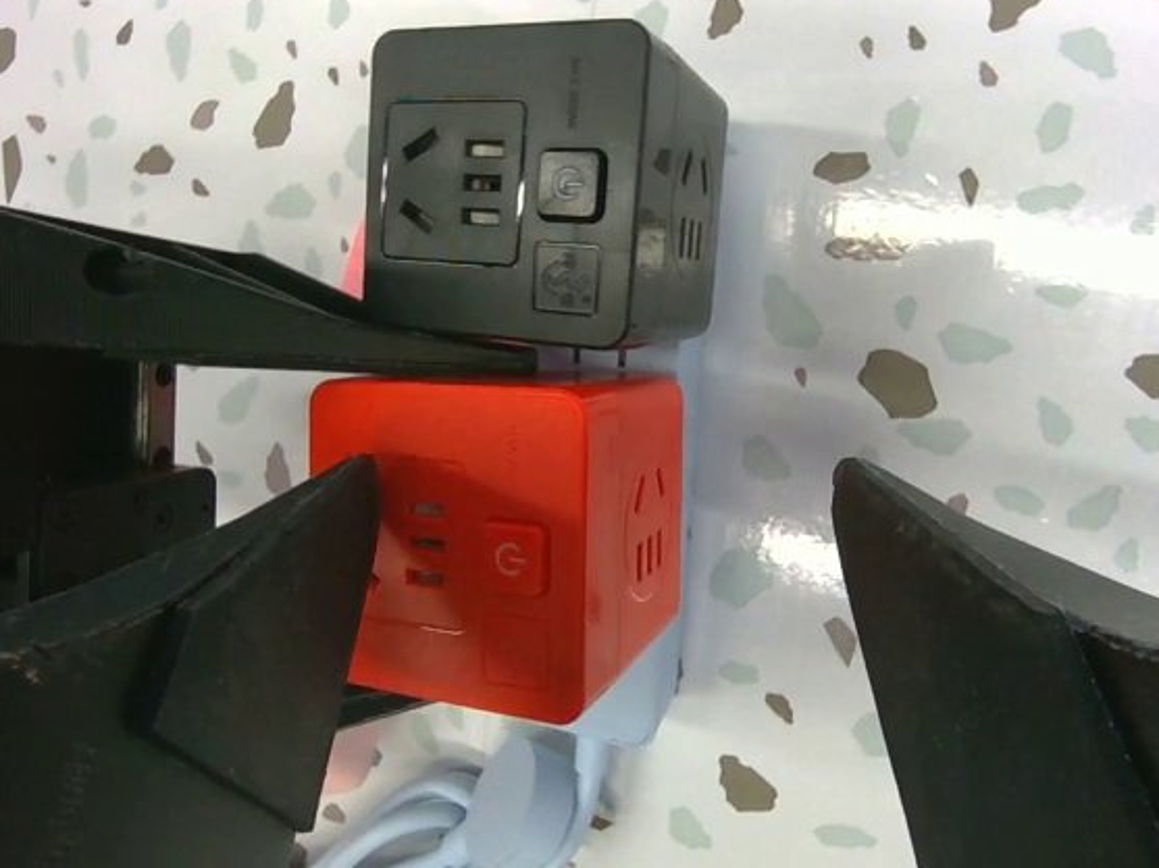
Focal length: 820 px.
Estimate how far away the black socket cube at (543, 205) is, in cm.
14.9
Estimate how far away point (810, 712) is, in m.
0.233
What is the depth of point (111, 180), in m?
0.307
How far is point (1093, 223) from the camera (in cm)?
19.5
